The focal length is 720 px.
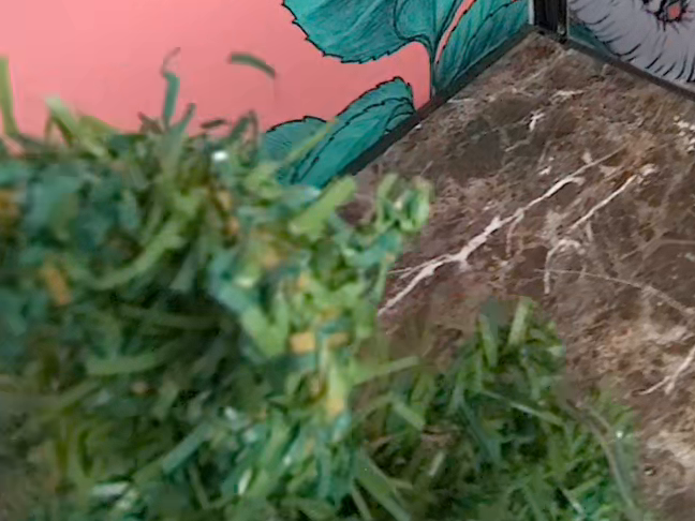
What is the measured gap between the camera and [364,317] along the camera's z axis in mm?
110

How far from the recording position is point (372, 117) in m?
0.740

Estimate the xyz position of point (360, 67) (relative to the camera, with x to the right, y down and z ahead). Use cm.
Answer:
(1.8, -17.7, 69.9)

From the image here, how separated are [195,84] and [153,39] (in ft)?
0.160

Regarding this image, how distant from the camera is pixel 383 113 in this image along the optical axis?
2.439 ft

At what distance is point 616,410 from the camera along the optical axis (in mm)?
478

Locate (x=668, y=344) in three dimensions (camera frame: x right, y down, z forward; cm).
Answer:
(23.8, 5.8, 50.2)

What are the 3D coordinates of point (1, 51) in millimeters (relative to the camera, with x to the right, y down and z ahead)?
(-213, -127, 507)

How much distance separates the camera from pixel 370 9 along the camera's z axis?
2.213ft

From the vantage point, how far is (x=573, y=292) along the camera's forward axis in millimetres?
551

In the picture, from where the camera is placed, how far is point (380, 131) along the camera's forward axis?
752 millimetres

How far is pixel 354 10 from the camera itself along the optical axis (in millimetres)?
664

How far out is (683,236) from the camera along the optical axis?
556 millimetres
